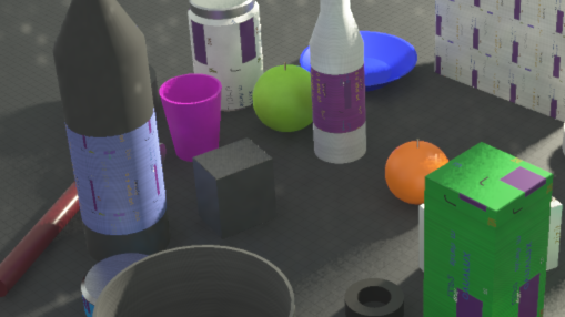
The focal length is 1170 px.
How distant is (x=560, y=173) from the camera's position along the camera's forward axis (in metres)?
1.29

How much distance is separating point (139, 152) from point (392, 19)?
2.006 feet

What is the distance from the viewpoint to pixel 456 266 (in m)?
0.97

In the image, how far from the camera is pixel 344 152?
1.32 m

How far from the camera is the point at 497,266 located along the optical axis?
0.94 m

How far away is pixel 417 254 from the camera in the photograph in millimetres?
1181

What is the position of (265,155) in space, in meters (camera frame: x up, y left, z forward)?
(0.003, 0.017, 1.210)

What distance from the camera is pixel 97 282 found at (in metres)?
1.11

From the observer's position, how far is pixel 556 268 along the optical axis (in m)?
1.15

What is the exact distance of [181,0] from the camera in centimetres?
172.6

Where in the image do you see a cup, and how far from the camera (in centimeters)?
(194, 118), 130.8 centimeters

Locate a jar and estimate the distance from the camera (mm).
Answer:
(226, 40), 1383 mm

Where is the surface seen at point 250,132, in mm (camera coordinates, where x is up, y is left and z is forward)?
(31, 39, 1397)
